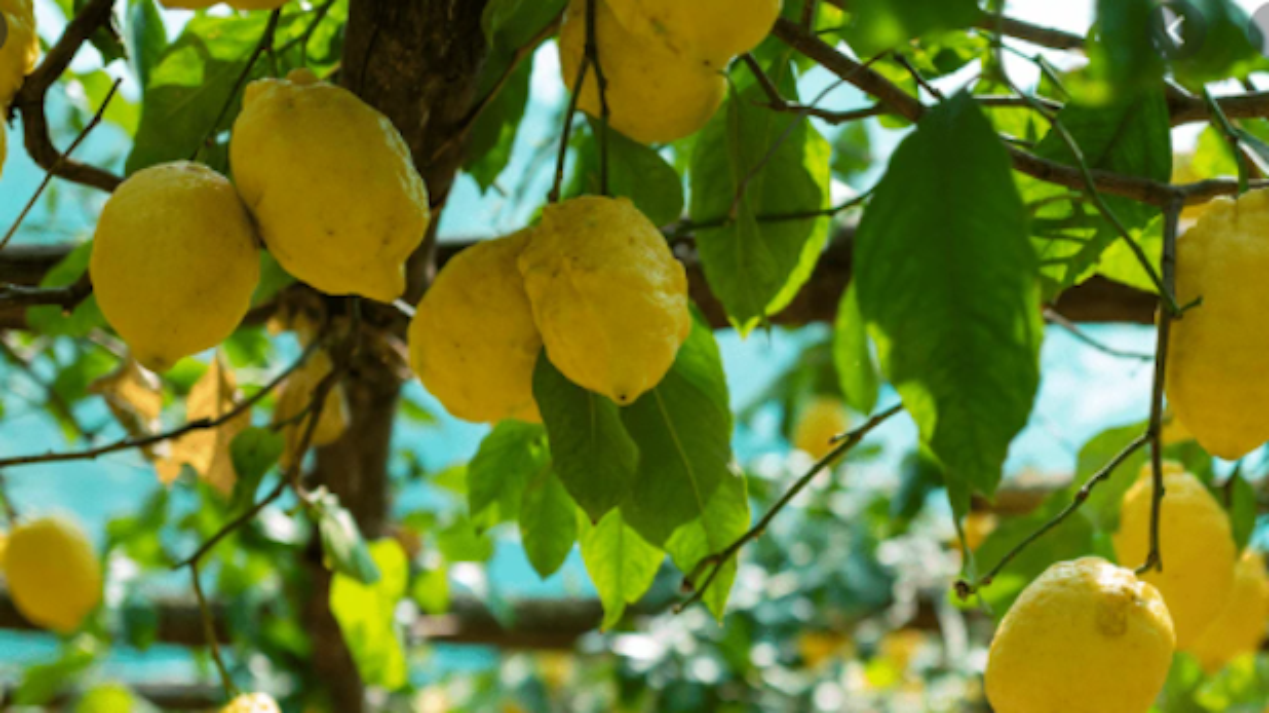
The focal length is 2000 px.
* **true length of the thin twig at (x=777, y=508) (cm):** 13
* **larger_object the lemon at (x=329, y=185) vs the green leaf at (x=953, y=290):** green leaf
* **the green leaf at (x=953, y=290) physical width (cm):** 6
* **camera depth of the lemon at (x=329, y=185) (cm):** 74
